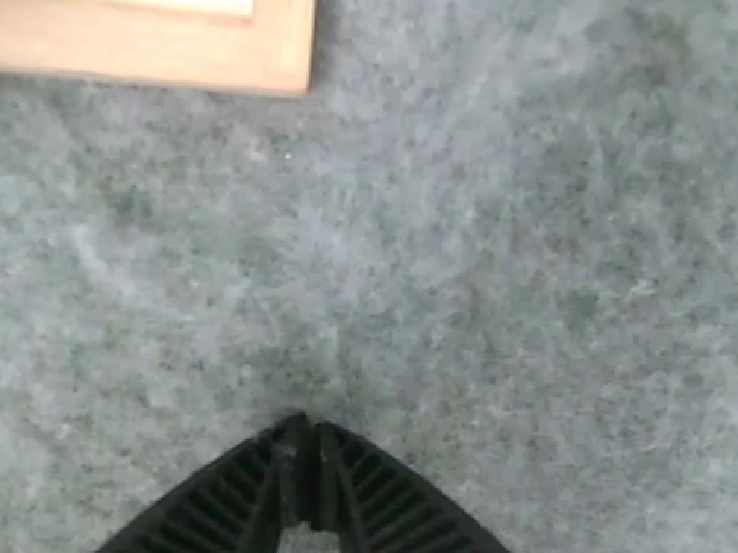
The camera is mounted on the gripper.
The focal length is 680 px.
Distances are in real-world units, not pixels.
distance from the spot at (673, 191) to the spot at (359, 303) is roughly 0.06 m
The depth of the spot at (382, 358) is 0.12 m.
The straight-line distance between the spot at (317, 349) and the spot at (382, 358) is 0.01 m.
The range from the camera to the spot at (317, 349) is 0.12 m.
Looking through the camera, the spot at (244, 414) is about 0.12 m away.
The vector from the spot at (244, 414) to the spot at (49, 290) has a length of 0.04 m.
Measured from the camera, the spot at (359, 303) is 0.12 m away.
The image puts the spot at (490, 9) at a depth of 0.11 m.
